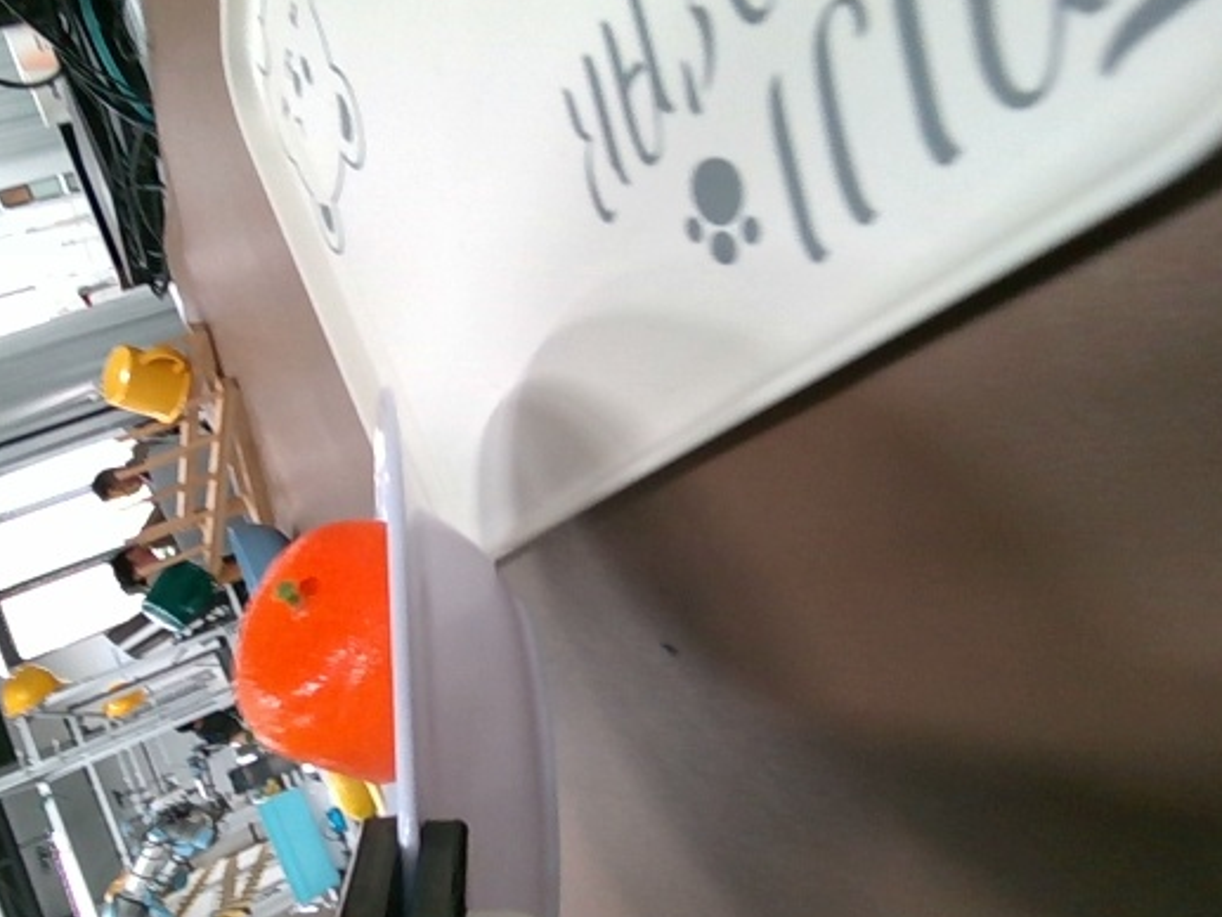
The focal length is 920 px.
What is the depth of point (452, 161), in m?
0.265
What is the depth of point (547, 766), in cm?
19.8
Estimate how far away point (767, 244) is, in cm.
16.2
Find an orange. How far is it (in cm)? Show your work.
Pixel: (315, 629)
Endpoints: (308, 534), (316, 765)
Size in the image = √((316 − 308)² + (765 − 534)²) = 231 px
Real size ≈ 6.2 cm
Distance = focal length × real size / size in the image = 920 × 6.2 / 231 = 24.7 cm
